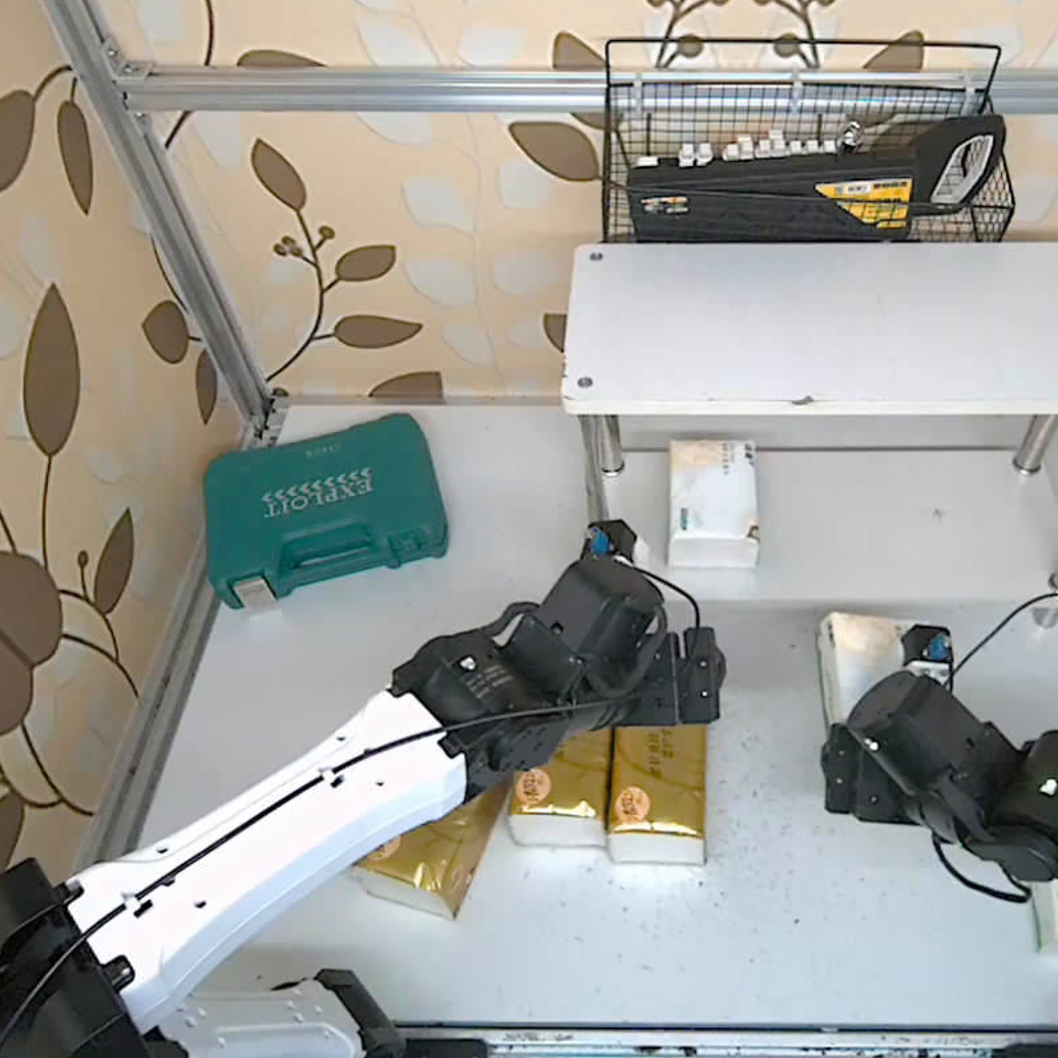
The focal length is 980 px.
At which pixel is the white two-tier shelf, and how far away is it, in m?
(885, 324), 0.805 m
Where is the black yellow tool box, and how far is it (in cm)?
(856, 184), 82.4 cm
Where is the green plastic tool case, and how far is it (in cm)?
(359, 499), 106.9 cm
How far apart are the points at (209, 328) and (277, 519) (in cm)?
26.4
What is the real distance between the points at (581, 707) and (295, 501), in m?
0.596
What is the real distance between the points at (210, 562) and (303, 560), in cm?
9.2
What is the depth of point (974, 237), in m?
0.939
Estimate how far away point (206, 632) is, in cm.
104.8
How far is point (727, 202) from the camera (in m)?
0.844
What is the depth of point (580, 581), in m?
0.581
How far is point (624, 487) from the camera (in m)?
1.079
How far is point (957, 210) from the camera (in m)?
0.944
